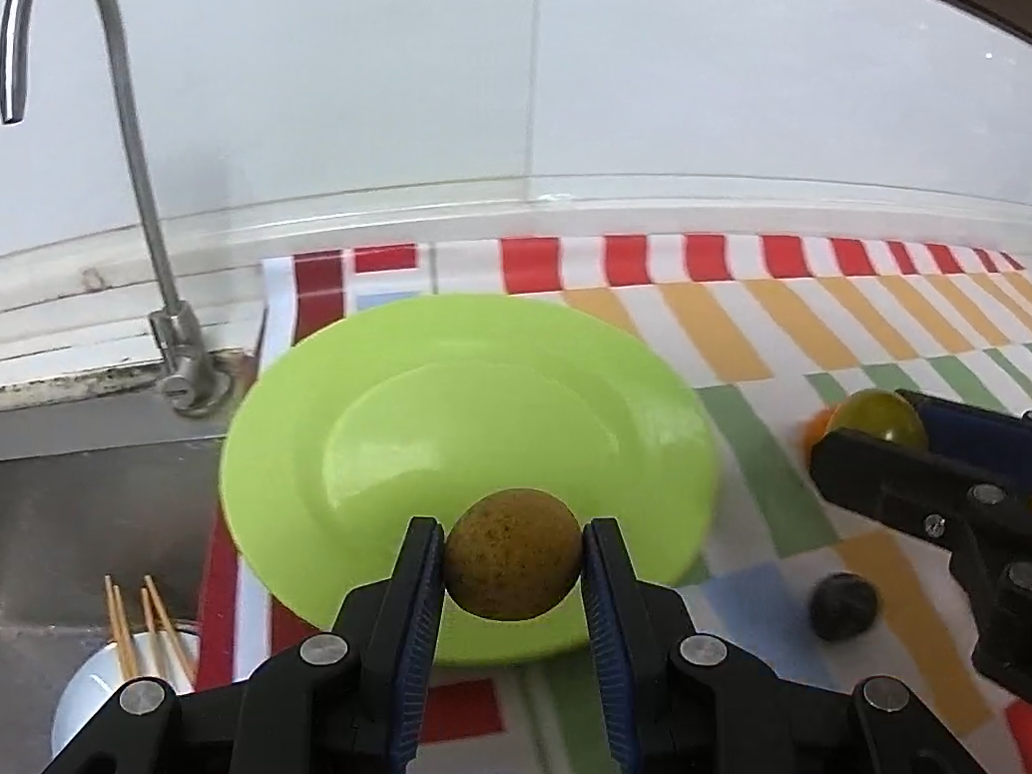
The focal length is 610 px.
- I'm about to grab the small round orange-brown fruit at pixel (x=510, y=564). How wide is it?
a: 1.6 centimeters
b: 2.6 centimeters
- b
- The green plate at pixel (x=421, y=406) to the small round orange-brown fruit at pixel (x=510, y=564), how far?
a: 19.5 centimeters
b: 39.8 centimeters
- a
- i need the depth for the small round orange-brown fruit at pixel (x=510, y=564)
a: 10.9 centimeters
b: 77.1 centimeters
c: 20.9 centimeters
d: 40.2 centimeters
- a
